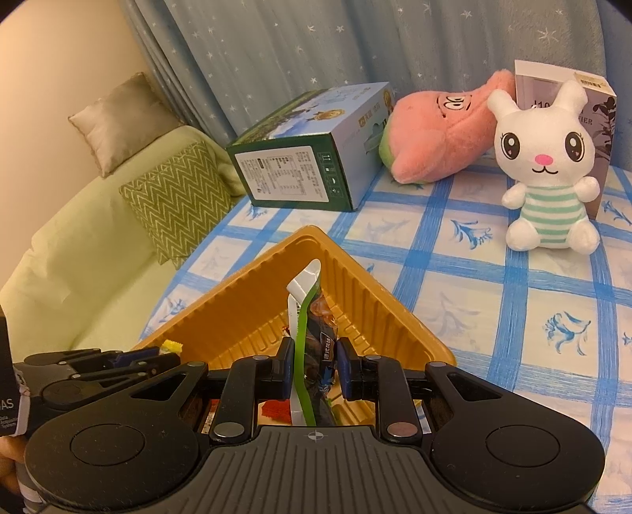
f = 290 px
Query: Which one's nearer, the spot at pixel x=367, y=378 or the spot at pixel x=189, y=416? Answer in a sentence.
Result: Of the spot at pixel x=189, y=416 and the spot at pixel x=367, y=378, the one nearer the lens is the spot at pixel x=189, y=416.
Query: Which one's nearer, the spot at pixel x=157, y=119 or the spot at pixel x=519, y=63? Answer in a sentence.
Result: Of the spot at pixel x=519, y=63 and the spot at pixel x=157, y=119, the one nearer the lens is the spot at pixel x=519, y=63.
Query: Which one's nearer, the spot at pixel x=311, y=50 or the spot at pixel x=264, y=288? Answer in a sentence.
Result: Of the spot at pixel x=264, y=288 and the spot at pixel x=311, y=50, the one nearer the lens is the spot at pixel x=264, y=288.
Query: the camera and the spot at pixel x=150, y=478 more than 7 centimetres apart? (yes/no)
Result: No.
